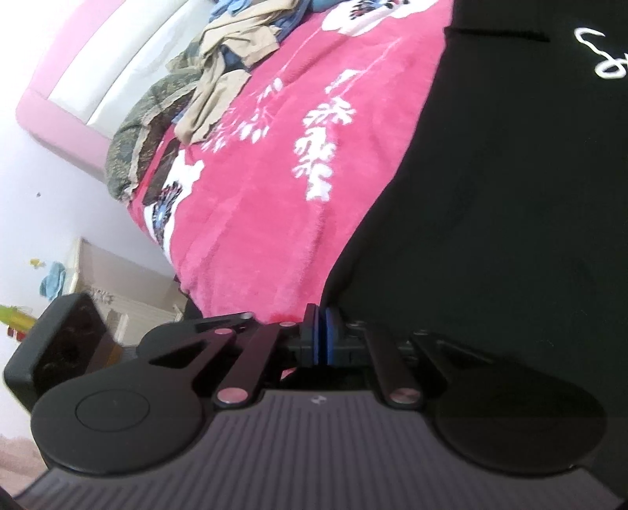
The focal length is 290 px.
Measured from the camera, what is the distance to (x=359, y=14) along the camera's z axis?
353 mm

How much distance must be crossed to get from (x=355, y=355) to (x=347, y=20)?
0.47 m

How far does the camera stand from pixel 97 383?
0.153 ft

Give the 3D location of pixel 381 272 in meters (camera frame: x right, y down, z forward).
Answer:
(0.035, 0.018, 0.164)

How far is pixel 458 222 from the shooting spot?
154 millimetres

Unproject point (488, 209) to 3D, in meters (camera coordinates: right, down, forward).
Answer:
(0.096, -0.018, 0.146)

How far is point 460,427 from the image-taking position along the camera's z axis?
4.2 cm

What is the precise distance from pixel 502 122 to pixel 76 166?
111.1cm

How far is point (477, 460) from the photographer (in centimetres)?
3.4

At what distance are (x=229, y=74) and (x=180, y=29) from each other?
538mm

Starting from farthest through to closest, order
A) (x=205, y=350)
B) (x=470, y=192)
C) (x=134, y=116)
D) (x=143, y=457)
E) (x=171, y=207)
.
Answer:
(x=134, y=116), (x=171, y=207), (x=470, y=192), (x=205, y=350), (x=143, y=457)

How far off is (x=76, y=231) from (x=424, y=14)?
1.17 meters

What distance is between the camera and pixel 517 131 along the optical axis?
146 millimetres

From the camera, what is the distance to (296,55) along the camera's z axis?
39.5 centimetres

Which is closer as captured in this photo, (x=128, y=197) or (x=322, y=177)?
(x=322, y=177)

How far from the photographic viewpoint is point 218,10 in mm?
490

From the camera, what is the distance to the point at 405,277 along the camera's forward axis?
0.513 ft

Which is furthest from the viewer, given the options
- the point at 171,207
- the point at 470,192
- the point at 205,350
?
the point at 171,207

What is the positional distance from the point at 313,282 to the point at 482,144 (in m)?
0.15

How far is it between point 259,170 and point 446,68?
218 mm

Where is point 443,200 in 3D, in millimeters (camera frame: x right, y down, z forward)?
(73, -24, 162)

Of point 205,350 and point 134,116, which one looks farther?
point 134,116
